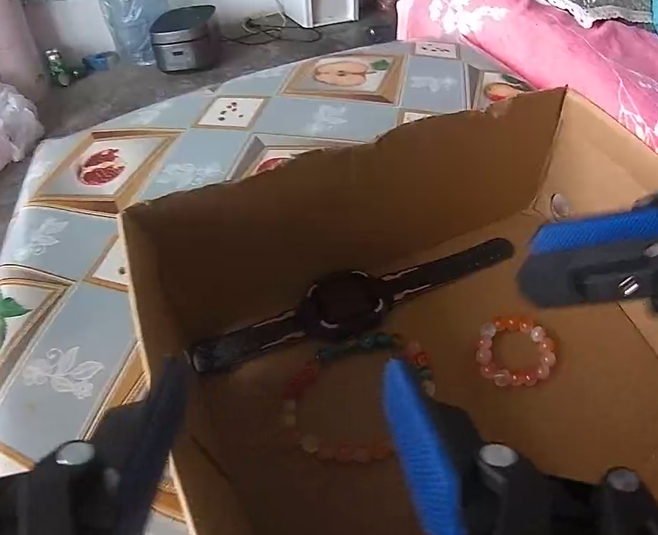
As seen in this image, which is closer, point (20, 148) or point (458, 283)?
point (458, 283)

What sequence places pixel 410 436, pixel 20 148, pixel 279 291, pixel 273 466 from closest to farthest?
pixel 410 436 → pixel 273 466 → pixel 279 291 → pixel 20 148

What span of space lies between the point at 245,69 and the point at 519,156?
4.829ft

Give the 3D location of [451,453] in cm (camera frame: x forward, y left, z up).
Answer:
(8.1, -2.5, -3.6)

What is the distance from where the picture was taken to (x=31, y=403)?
0.831 feet

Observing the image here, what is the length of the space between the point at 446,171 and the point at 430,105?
0.227m

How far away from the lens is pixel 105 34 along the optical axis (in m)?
1.620

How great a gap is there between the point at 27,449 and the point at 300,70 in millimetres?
505

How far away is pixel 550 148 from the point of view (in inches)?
12.28

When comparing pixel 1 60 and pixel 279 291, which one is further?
pixel 1 60

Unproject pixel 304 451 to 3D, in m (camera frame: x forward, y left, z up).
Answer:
(0.240, 0.012, -0.104)

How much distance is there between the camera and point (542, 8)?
58.5 cm

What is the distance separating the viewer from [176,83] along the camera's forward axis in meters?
1.473

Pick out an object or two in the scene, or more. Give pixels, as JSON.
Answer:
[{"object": "pink-orange bead bracelet", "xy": [516, 353]}, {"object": "multicoloured bead bracelet", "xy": [339, 404]}]

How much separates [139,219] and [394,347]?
0.560ft

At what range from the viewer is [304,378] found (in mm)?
266

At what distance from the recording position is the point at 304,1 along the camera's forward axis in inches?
67.00

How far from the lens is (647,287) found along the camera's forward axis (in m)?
0.121
